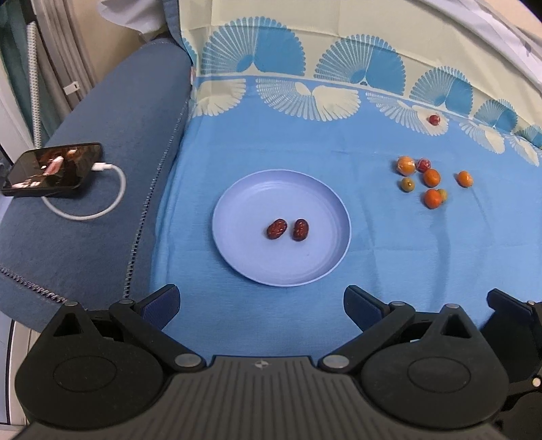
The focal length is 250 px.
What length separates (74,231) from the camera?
210 mm

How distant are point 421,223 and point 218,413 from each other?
17.76 inches

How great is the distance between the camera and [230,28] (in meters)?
0.467

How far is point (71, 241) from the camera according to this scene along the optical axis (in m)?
0.205

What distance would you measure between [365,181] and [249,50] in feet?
1.391

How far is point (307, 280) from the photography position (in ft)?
1.052

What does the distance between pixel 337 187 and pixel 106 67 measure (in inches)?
37.50

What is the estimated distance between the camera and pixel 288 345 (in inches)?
11.34

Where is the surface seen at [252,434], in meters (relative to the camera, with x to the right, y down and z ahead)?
(-0.002, 0.041, 0.036)

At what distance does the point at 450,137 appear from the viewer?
0.523m

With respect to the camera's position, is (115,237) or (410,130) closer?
(115,237)

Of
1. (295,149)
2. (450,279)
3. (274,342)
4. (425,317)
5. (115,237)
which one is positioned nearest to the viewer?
(425,317)

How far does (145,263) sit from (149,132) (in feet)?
0.680

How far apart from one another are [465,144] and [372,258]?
20.62 inches

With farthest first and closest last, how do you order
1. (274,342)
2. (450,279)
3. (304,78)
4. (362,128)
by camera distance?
(304,78) > (362,128) > (450,279) > (274,342)

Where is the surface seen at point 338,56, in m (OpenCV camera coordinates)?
(0.194, -0.441, 0.528)

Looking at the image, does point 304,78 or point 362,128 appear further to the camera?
point 304,78

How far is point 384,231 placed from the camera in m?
0.377

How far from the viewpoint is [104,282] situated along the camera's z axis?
0.759 ft

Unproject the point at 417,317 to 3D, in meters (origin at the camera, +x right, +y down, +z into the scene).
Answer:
(0.061, 0.037, 0.082)

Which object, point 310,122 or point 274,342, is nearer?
point 274,342

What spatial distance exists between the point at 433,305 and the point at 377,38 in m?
0.640

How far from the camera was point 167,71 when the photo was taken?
43.2cm
